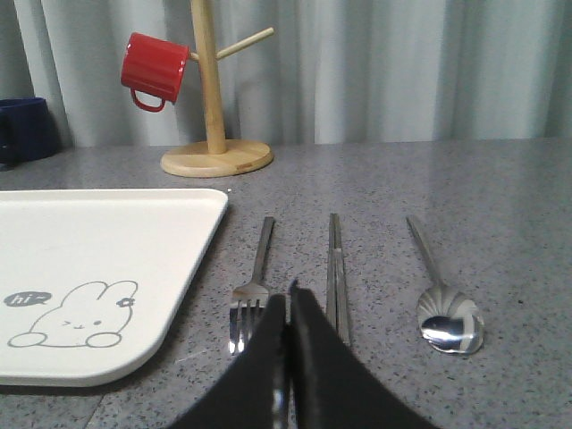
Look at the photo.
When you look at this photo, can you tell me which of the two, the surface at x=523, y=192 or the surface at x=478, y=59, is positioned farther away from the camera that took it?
The surface at x=478, y=59.
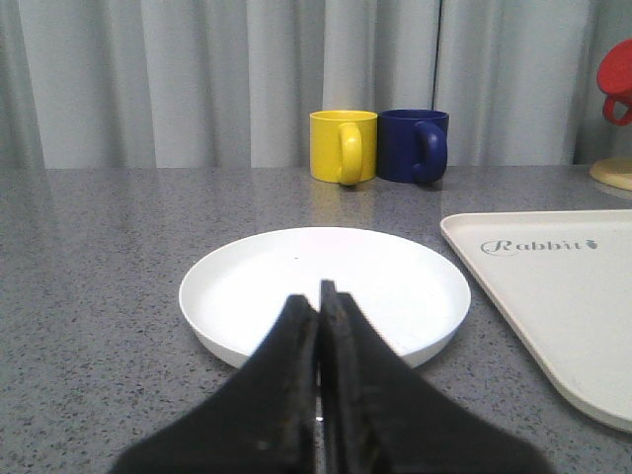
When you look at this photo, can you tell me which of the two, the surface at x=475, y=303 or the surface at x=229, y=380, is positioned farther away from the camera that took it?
The surface at x=475, y=303.
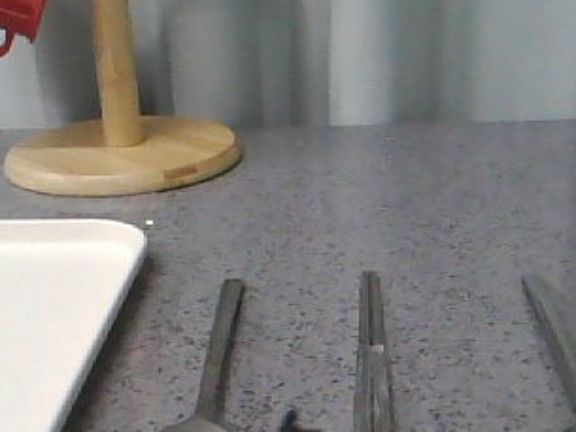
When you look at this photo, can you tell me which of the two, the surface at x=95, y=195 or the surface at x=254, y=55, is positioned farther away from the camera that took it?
The surface at x=254, y=55.
